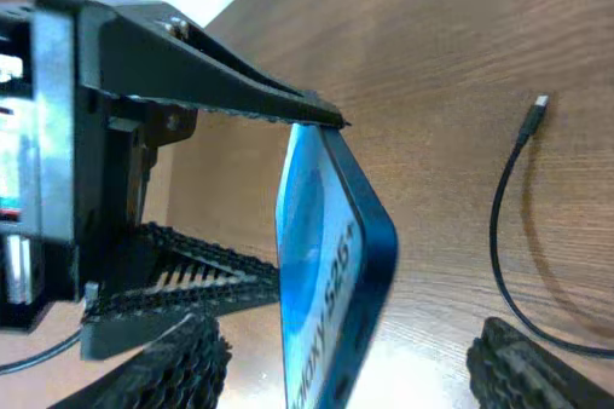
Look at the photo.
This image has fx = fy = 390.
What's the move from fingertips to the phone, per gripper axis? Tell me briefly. 0.2 inches left, 0.9 inches up and 0.5 inches forward to get there.
